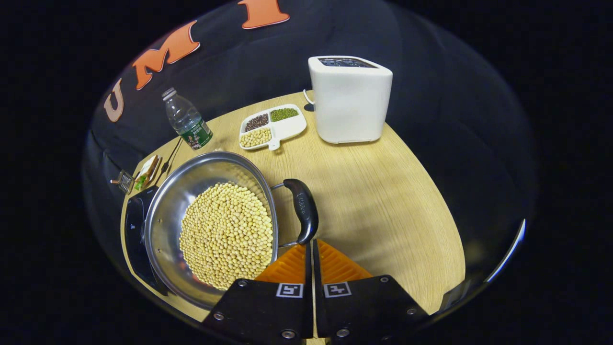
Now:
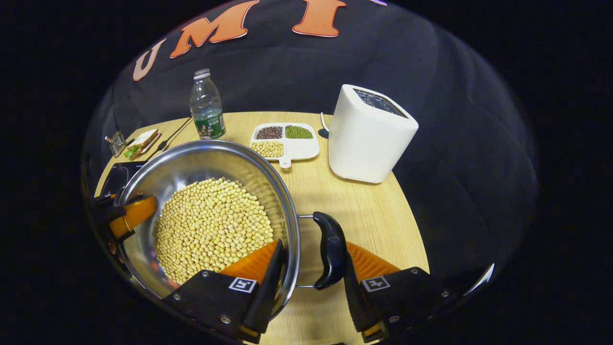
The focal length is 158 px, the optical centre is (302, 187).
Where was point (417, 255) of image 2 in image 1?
[439, 212]
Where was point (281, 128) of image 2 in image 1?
[267, 115]
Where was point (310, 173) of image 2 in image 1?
[302, 148]
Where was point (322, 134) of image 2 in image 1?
[308, 108]
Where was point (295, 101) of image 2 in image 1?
[274, 87]
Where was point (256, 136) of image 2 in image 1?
[244, 129]
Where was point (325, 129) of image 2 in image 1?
[310, 103]
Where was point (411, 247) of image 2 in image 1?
[430, 204]
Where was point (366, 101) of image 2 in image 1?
[334, 66]
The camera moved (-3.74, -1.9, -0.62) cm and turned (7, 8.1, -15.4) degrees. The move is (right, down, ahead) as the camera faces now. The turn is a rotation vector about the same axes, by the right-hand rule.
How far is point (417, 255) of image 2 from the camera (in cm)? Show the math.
In image 1: (439, 212)
Lens distortion: too large to triangulate
Depth by eye ≈ 19.2 cm
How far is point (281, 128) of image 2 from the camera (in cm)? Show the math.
In image 1: (267, 115)
Lens distortion: too large to triangulate
Depth by eye ≈ 39.1 cm
